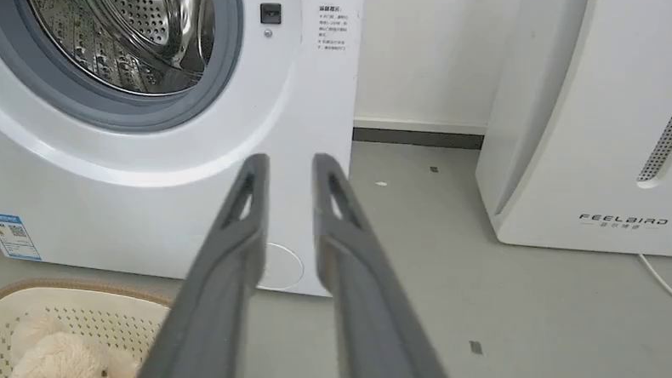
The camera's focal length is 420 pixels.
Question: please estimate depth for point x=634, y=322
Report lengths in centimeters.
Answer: About 75.2cm

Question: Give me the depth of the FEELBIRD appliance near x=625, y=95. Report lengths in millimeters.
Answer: About 622mm

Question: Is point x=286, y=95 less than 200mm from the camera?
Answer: No

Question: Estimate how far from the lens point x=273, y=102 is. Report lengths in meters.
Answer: About 0.497m

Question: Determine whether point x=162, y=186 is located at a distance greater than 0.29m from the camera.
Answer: Yes

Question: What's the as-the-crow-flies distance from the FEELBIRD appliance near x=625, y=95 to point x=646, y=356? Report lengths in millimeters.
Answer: About 397mm

